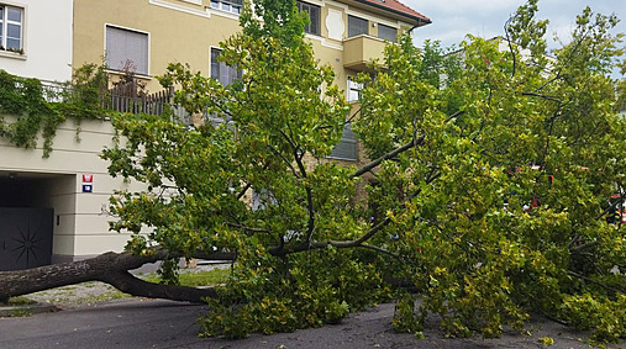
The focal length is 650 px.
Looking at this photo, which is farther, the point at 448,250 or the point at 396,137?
the point at 396,137

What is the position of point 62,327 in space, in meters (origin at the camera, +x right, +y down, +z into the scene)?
(-3.36, 2.06, 8.97)

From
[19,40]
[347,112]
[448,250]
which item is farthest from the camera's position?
[19,40]

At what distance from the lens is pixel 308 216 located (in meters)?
7.53

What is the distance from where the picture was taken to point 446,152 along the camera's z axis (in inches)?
275

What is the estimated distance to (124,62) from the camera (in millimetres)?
20581

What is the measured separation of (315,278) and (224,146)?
6.81 ft

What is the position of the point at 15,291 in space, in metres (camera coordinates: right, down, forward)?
(-4.55, 1.79, 10.24)

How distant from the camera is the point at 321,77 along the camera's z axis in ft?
27.0

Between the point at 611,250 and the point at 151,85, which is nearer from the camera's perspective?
the point at 611,250

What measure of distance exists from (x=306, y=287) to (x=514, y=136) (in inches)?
124

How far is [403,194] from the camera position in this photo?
7893mm

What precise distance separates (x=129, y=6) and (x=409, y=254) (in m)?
16.1

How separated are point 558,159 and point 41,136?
11431 mm

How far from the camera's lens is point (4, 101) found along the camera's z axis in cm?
1438

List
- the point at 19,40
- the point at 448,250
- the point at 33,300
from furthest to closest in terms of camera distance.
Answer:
the point at 19,40, the point at 33,300, the point at 448,250

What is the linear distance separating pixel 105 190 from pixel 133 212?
918cm

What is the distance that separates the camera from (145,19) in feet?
69.3

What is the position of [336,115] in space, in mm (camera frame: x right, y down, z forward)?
(278, -699, 7694)

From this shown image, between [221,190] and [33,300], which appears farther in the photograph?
[33,300]

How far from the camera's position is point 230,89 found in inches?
307

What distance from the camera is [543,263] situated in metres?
6.80

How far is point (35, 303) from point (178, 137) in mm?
4550
